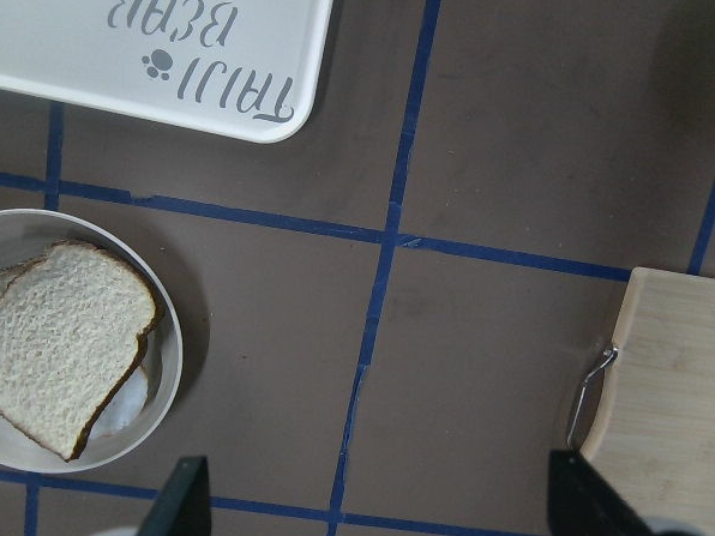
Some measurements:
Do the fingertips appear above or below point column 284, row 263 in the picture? In the picture, the fingertips are below point column 284, row 263.
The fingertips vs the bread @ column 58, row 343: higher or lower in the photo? In the photo, the fingertips appear lower than the bread @ column 58, row 343.
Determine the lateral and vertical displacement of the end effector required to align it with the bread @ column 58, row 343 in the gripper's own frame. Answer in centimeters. It's 20.7 cm to the left and 2.4 cm down in the gripper's frame.
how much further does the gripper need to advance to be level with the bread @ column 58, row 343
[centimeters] Approx. 23.2 cm.
